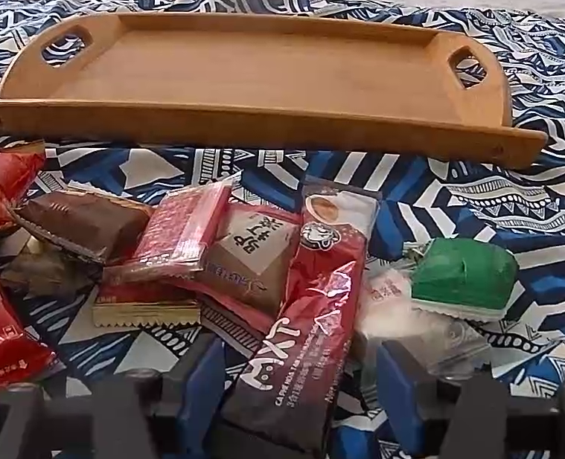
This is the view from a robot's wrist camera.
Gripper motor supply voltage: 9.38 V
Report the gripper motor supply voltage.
9.38 V

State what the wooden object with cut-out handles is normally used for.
It is normally used for carrying or serving food and drinks.

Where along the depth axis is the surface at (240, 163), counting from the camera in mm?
294

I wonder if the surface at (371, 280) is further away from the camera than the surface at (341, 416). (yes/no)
Yes.

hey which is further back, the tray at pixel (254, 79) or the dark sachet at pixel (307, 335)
tray

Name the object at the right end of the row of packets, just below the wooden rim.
It is a small packet in a shiny green wrapper.

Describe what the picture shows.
An empty wooden tray sits behind a row of assorted wrapped packets on a blue, black and white patterned cloth, with dark gripper parts at the bottom edge.

